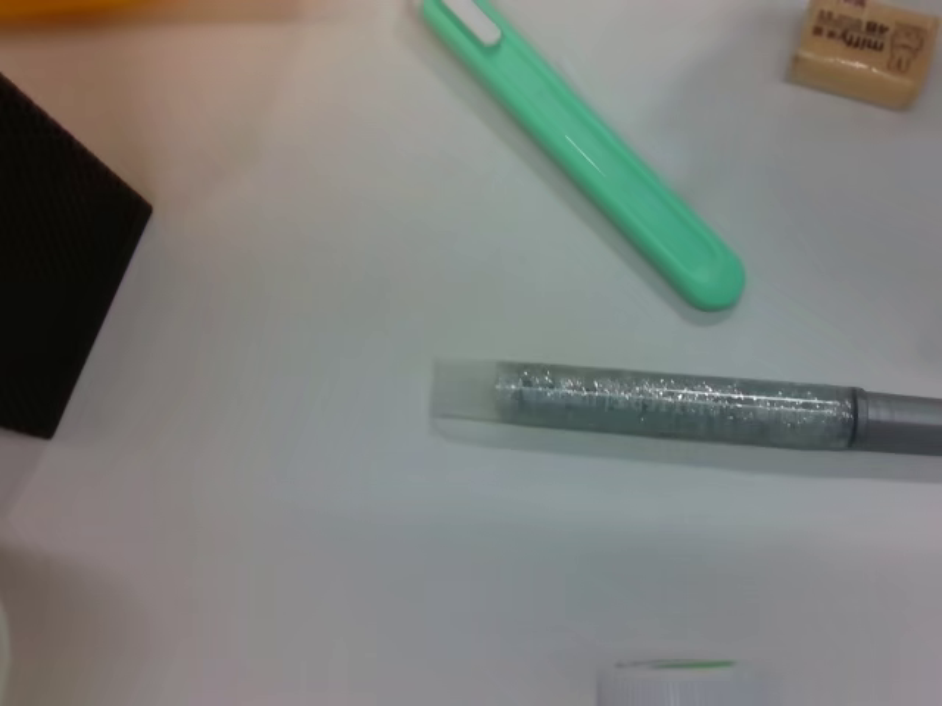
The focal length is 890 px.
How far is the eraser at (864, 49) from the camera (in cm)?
21.1
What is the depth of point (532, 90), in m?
0.238
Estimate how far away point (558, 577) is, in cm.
21.7
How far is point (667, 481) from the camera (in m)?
0.220
